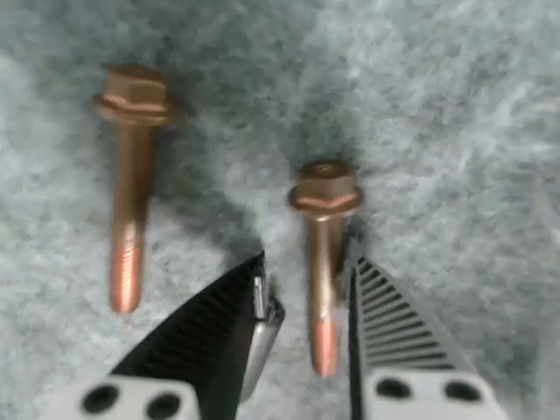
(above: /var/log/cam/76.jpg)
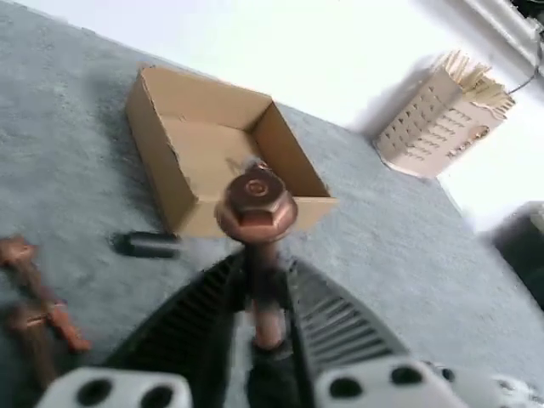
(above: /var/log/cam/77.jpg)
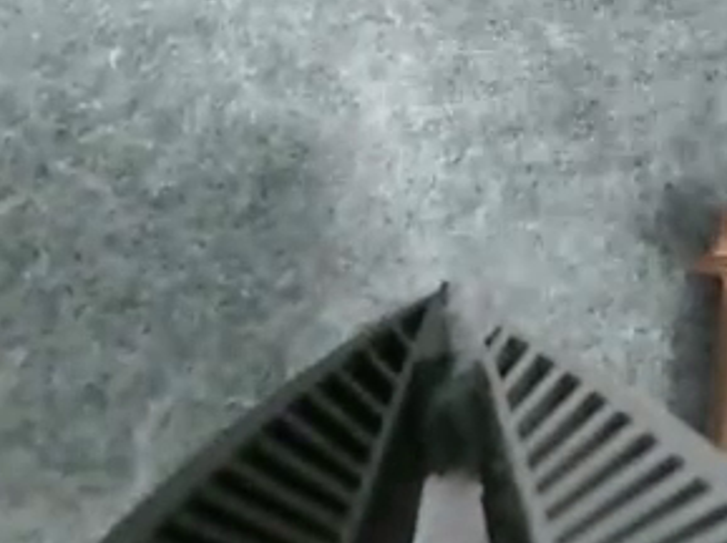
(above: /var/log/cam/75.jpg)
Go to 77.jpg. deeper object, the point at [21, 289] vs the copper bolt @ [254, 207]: The point at [21, 289]
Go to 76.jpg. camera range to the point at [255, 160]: 11.6 cm
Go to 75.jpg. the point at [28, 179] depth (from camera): 17.8 cm
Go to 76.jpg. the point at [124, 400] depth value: 7.1 cm
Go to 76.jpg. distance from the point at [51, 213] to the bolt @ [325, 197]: 8.3 cm
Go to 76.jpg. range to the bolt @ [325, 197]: 11.2 cm
